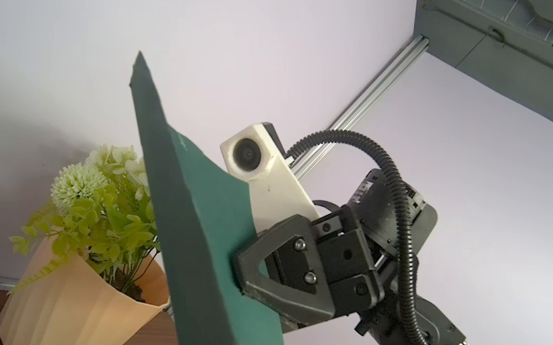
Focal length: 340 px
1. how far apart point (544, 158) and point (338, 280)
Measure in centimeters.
~73.7 centimeters
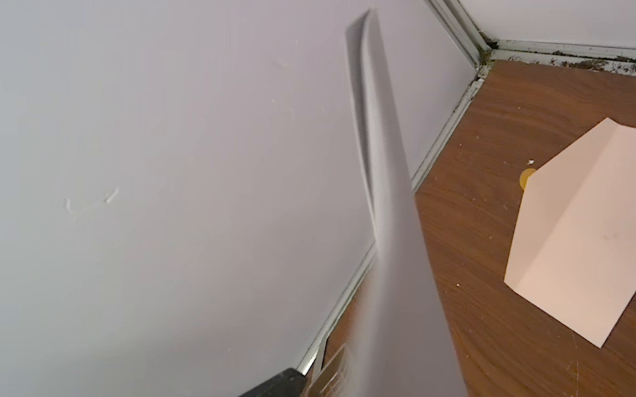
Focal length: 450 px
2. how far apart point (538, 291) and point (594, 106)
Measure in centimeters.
~25.4 centimeters
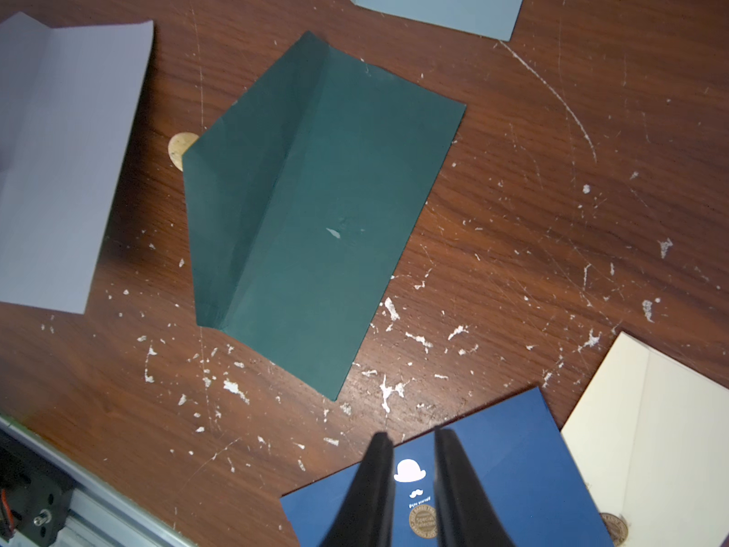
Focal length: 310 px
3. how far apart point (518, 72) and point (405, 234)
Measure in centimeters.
~13.7 centimeters
